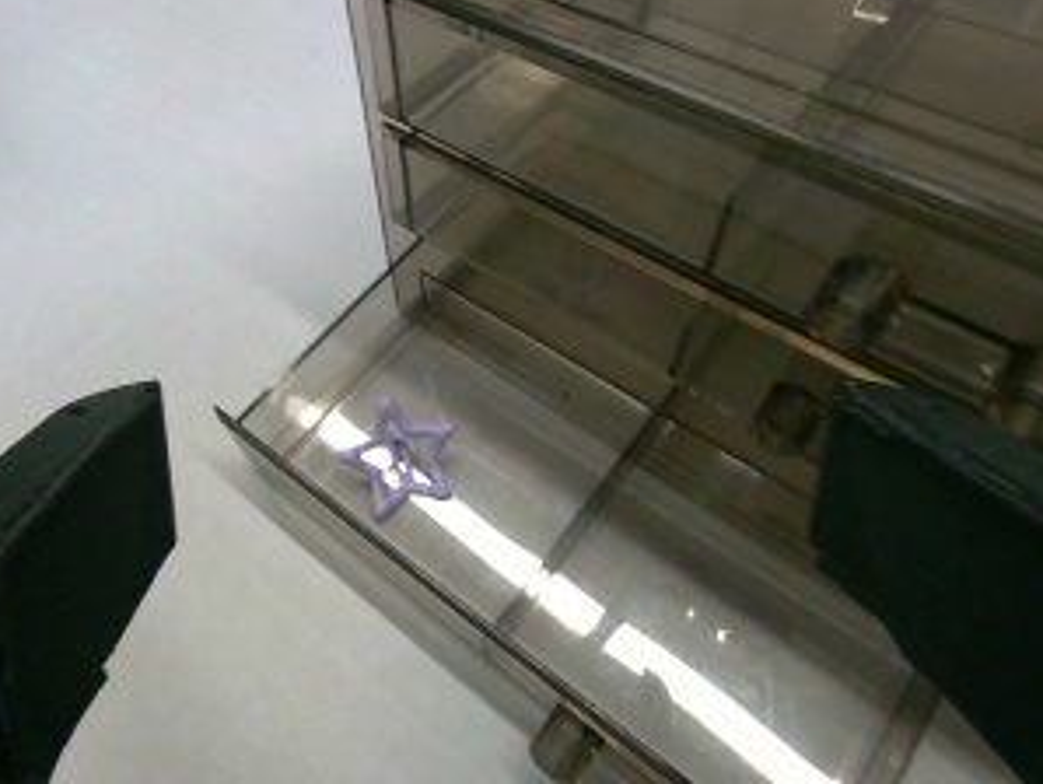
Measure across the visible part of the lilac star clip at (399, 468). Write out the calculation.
Actual size ≈ 2.6 cm
Endpoints: (372, 505), (430, 426)
Apparent size = √((430 - 372)² + (505 - 426)²) = 98 px
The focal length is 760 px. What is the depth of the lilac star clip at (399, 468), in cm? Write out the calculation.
Distance = focal length · actual size / apparent size = 760 · 2.6 / 98 = 20.2 cm
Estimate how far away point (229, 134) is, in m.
0.28
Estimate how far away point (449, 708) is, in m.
0.16
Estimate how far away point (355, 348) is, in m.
0.22
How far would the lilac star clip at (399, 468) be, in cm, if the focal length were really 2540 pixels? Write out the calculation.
Distance = focal length · actual size / apparent size = 2540 · 2.6 / 98 = 67.4 cm
